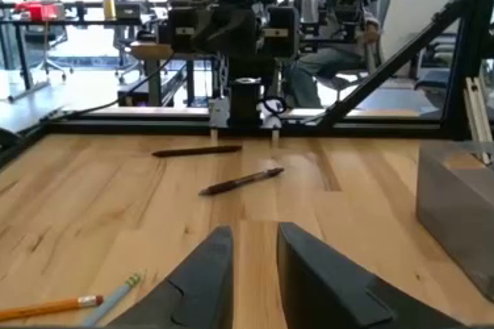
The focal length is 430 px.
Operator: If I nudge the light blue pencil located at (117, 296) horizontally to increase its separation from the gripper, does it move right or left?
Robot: Left.
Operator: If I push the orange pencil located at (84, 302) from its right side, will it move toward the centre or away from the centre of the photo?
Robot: Away from the centre.
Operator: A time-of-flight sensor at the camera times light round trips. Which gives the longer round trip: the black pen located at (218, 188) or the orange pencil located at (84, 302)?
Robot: The black pen.
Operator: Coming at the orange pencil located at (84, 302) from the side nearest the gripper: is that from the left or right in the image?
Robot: Right.
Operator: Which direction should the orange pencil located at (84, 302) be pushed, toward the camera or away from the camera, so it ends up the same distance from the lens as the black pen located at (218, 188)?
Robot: Away from the camera.
